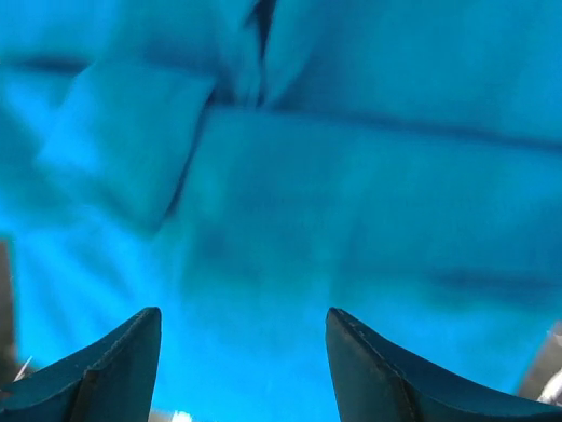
How far from the tips of my gripper is the teal cloth seen at 284,211? Tell me briefly.

Measured from the fingertips, the teal cloth seen at 284,211 is 4.0 cm away.

